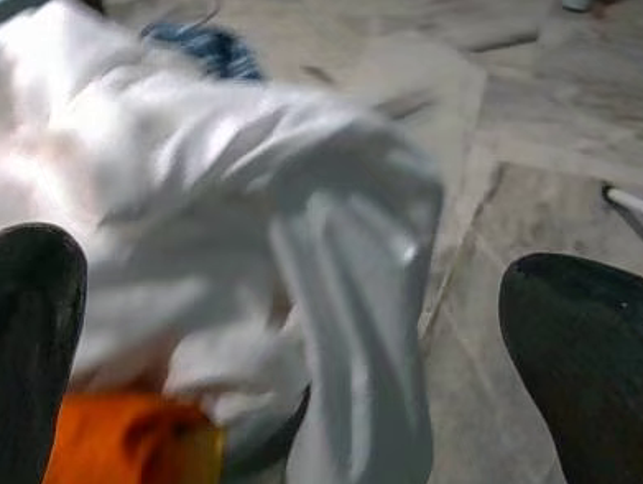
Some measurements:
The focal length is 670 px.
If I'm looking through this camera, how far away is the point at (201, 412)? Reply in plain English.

Seen from the camera, the point at (201, 412) lies at a depth of 27.9 centimeters.

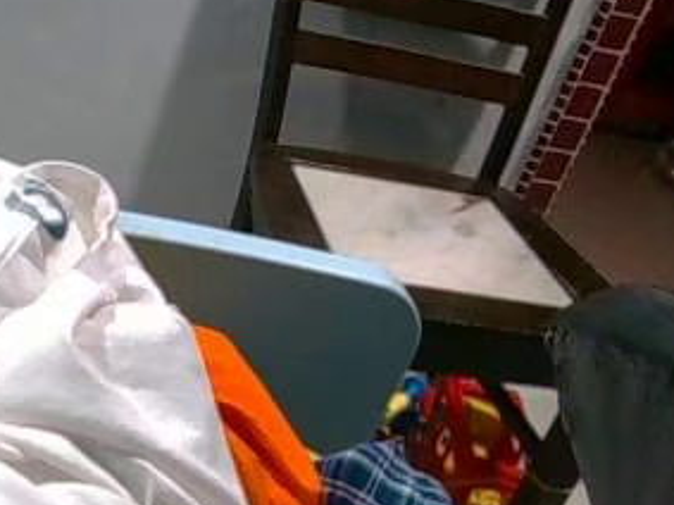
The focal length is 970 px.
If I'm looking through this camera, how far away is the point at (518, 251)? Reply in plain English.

Seen from the camera, the point at (518, 251) lies at a depth of 114.7 centimeters.

